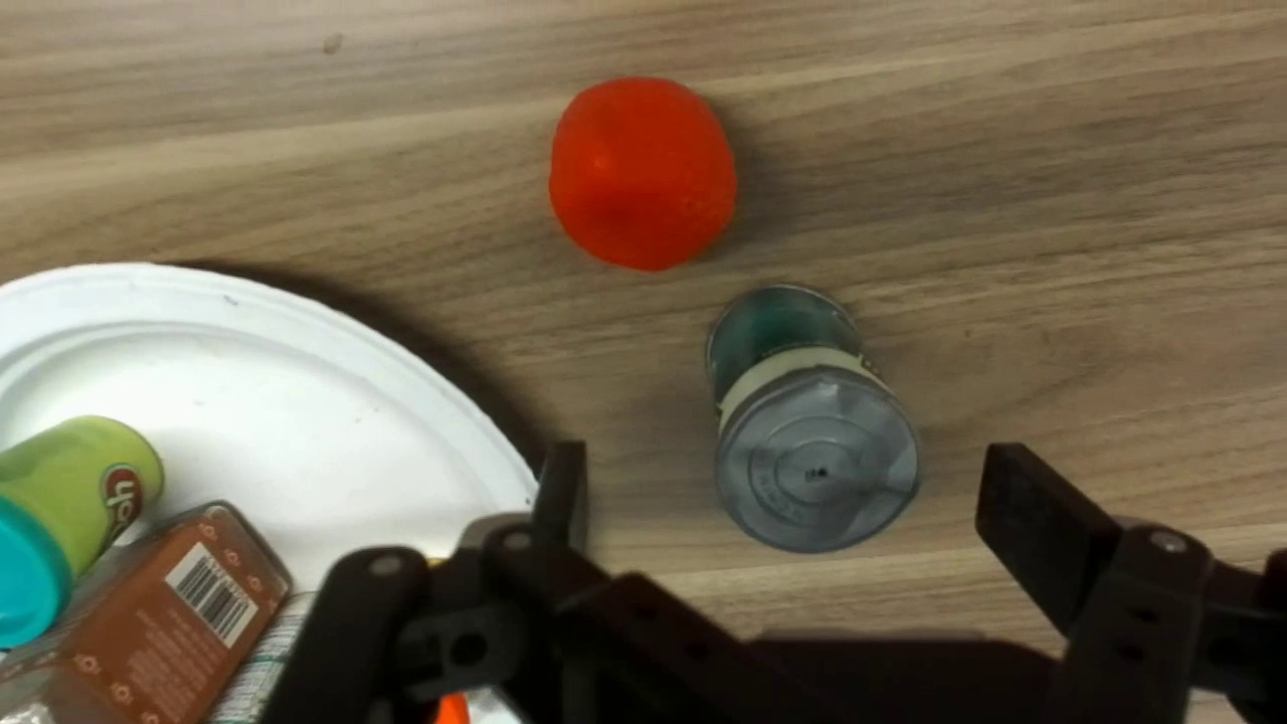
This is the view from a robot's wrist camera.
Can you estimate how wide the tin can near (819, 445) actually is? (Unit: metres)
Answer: 0.038
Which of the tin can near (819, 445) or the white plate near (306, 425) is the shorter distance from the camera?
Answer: tin can
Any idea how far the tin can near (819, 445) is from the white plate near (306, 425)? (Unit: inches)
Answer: 6.5
